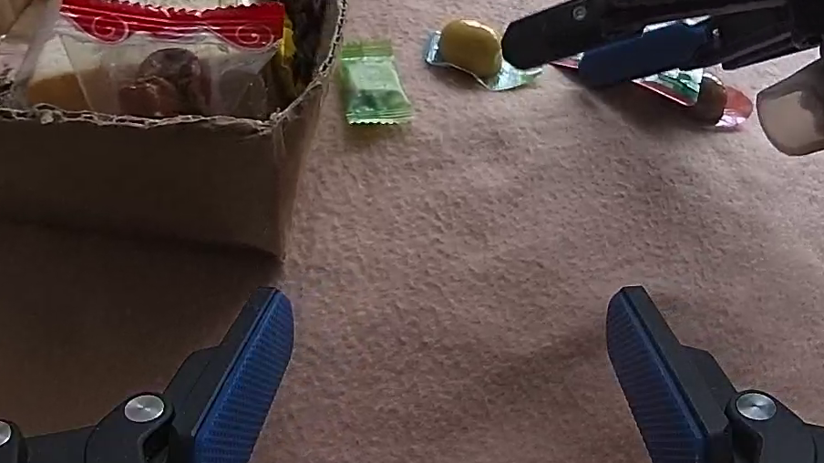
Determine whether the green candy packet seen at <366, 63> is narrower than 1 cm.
no
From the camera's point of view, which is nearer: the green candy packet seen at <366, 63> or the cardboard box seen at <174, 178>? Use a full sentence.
Comparing the green candy packet seen at <366, 63> and the cardboard box seen at <174, 178>, the smaller distance from the camera belongs to the cardboard box.
